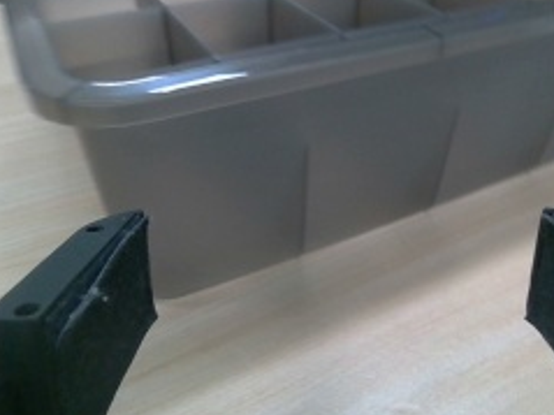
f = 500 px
camera-to-point (277,360) distance (cm) = 15
camera depth of point (367,181) (cm) = 17
farther item, point (251,56) vs point (12,105) = point (12,105)
point (332,325) depth (cm) = 16
point (77,193) distance from viewpoint (cm) = 22
point (360,59) / point (332,325) distance (cm) = 8
